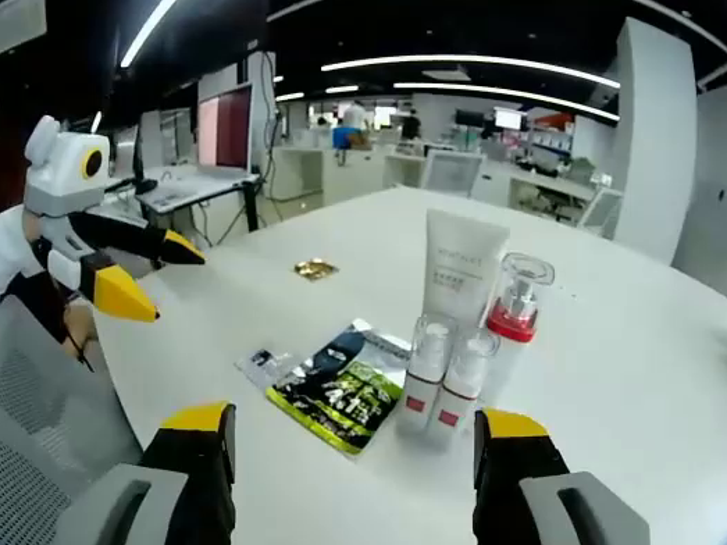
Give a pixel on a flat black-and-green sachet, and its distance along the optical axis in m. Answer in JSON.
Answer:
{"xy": [335, 394], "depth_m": 0.277}

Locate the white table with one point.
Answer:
[666, 387]

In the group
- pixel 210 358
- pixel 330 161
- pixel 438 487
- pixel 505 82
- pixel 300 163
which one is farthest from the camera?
pixel 505 82

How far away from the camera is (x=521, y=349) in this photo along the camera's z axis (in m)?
0.181

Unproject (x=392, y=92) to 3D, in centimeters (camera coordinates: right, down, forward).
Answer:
(60.4, -350.4, 494.2)

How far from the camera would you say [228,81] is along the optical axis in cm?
332.2

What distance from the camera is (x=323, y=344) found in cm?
34.9

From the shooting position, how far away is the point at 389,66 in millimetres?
4475

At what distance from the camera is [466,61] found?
384.7cm

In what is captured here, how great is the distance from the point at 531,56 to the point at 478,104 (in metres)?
1.677

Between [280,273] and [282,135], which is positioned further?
[282,135]

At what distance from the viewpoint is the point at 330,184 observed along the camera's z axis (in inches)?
122.20

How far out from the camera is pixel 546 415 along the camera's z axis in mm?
242

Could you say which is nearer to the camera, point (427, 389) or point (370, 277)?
point (427, 389)

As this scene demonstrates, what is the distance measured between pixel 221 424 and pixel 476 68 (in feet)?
18.999

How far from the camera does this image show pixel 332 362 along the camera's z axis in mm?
318

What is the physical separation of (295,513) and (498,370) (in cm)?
19.1

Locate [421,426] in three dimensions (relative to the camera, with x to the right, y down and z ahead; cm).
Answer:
(4.9, 12.6, 21.6)

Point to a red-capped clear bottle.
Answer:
[516, 303]

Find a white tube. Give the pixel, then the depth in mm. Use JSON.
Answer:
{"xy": [460, 274], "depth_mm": 199}

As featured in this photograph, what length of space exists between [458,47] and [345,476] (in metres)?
5.229
